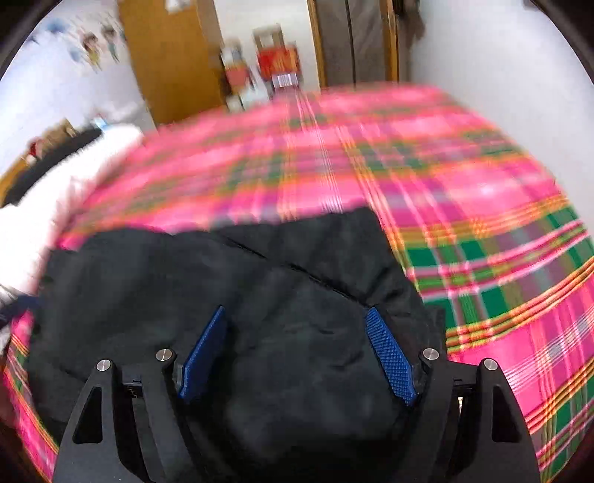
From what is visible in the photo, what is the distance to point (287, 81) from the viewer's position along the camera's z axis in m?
1.84

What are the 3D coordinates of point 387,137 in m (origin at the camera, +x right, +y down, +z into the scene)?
(0.205, -0.247, 0.428)

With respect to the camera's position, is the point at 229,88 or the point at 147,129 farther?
the point at 229,88

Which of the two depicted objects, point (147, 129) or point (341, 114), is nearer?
point (341, 114)

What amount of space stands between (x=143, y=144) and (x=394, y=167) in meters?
1.08

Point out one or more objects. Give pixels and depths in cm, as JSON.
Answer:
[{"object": "plaid cover", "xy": [483, 208], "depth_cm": 25.0}]

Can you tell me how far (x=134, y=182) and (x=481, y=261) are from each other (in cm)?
81.4

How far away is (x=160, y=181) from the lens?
1.620ft

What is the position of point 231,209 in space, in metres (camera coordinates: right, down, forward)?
(-0.101, -0.064, 0.352)

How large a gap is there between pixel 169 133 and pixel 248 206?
2.720 ft

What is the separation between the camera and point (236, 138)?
22.35 inches

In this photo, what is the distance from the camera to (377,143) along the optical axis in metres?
0.42

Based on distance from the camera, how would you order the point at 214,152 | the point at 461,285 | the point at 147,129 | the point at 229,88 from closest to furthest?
the point at 461,285 < the point at 214,152 < the point at 147,129 < the point at 229,88

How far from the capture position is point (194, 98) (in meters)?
1.64

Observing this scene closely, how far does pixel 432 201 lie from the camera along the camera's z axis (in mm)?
285

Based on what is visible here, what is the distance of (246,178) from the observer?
409 mm

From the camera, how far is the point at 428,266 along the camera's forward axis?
0.23 meters

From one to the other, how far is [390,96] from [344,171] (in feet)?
1.69
